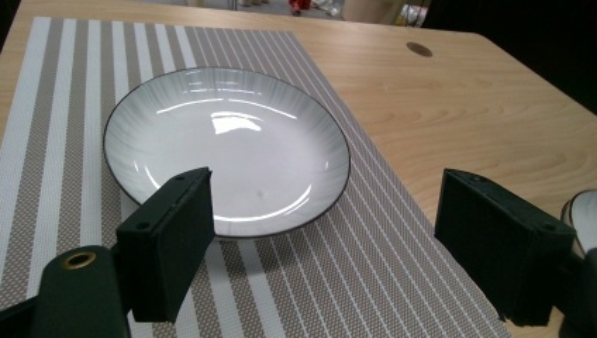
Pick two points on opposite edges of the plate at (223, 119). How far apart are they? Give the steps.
Real span ≈ 17.4 cm
Opposite edges: (118, 103), (338, 195)
Apparent span = sqrt((338 - 118)^2 + (195 - 103)^2) = 238 px
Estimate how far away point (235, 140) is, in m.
0.27
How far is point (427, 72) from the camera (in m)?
0.47
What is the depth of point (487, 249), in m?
0.08
